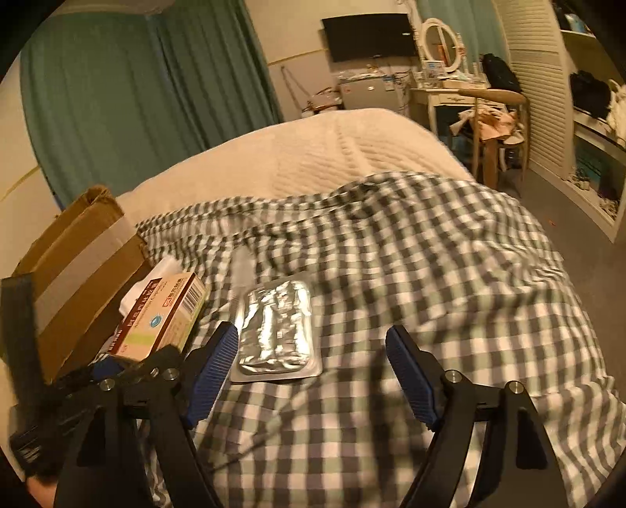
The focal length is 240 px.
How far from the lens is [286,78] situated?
163.3 cm

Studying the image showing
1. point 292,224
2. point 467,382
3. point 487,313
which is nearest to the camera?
point 467,382

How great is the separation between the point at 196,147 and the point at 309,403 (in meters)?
2.547

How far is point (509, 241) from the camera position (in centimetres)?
15.6

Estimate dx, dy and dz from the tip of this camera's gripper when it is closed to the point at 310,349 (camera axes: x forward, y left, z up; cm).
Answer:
(3.8, 0.3, -2.7)

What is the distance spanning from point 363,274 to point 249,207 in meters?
0.173

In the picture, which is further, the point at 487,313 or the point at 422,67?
the point at 422,67

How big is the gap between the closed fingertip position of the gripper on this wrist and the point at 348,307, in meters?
0.062

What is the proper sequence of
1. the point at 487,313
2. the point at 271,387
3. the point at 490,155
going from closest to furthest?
the point at 487,313, the point at 271,387, the point at 490,155

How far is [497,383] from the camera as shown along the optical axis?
0.308 ft

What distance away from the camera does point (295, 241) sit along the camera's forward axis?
26.0 centimetres

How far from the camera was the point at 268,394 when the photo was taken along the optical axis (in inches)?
5.85

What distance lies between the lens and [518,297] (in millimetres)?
114

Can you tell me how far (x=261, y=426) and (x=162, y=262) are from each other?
0.752ft

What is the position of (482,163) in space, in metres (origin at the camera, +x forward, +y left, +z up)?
(1.123, -1.045, 0.602)

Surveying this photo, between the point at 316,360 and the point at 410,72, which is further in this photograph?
the point at 410,72

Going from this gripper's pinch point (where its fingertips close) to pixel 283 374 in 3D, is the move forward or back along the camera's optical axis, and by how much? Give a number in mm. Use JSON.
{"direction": "forward", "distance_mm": 27}

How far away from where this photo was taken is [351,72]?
1.532m

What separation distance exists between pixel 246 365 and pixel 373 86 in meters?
1.842

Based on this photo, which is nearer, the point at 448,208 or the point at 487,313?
the point at 487,313

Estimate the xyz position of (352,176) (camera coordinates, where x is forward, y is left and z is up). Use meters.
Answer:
(0.283, -0.048, 0.106)

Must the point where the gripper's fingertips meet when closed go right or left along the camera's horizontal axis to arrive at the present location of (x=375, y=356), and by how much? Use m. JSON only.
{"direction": "right", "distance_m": 0.039}

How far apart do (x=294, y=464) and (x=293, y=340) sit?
0.300 ft

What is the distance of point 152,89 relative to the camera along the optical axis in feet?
4.396

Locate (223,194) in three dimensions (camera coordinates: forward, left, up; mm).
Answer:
(340, 137, 102)

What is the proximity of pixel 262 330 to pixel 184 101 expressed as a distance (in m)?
2.549

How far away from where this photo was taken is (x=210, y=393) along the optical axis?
0.075 metres
